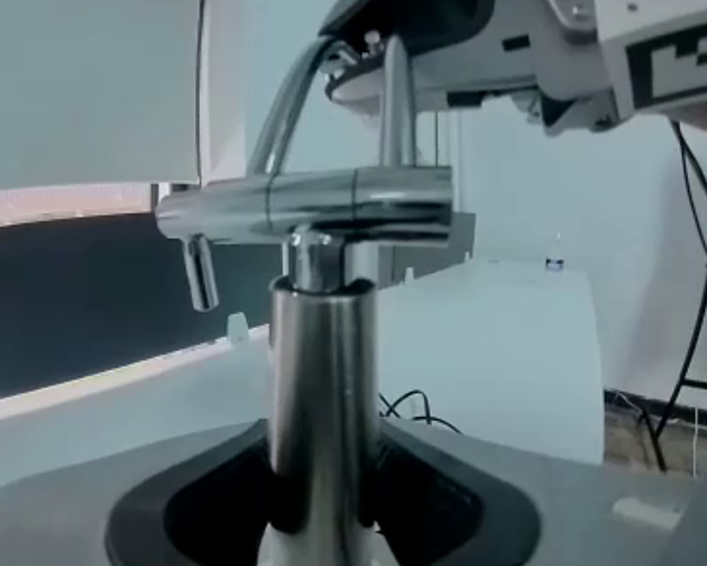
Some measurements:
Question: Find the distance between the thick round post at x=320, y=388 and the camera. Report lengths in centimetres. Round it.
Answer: 7 cm.

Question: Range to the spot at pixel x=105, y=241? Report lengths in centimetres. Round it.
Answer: 34 cm.

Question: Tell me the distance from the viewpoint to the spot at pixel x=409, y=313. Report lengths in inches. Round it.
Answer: 29 in.

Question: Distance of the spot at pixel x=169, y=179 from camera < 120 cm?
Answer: Yes.

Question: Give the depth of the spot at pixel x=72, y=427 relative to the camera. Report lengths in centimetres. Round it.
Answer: 26 cm.

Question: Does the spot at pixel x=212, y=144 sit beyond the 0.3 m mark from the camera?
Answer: Yes.

